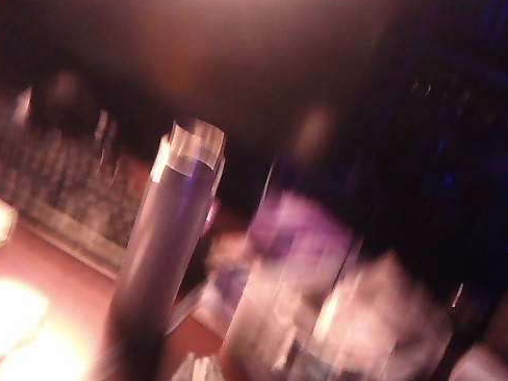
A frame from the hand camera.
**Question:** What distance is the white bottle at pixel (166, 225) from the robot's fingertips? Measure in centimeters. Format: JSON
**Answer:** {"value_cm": 36.9}

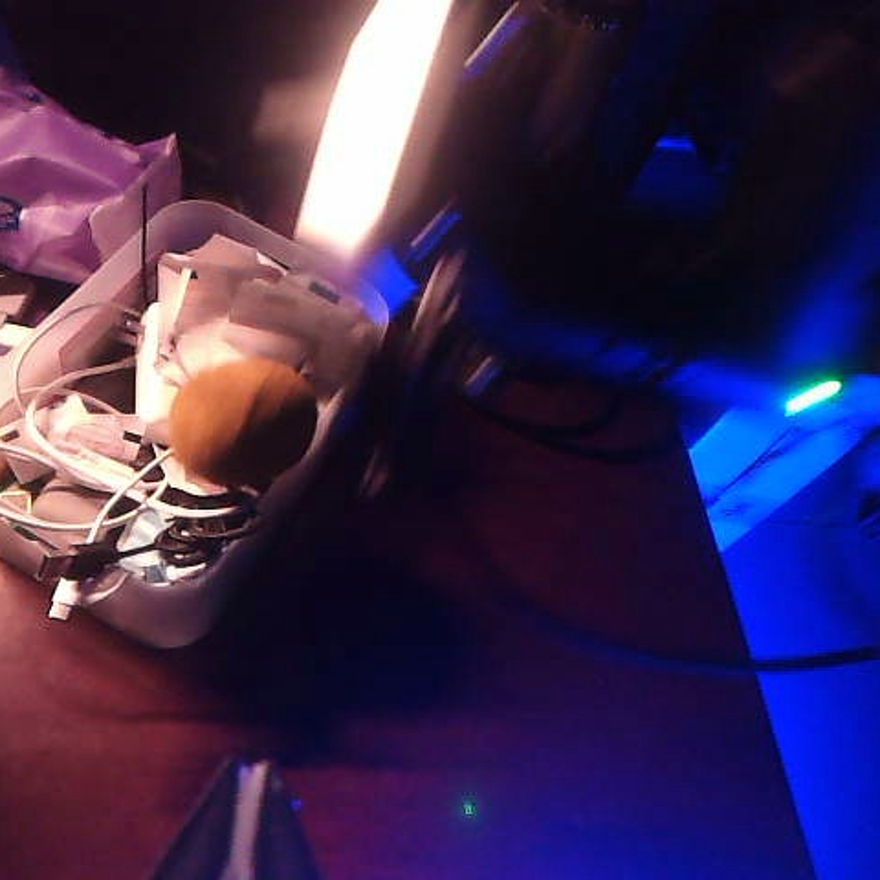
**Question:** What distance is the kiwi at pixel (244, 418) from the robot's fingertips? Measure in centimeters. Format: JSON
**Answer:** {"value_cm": 27.3}

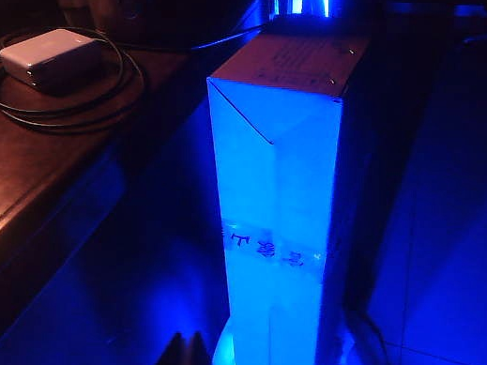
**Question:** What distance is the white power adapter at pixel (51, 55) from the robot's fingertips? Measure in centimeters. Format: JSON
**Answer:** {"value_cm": 40.4}

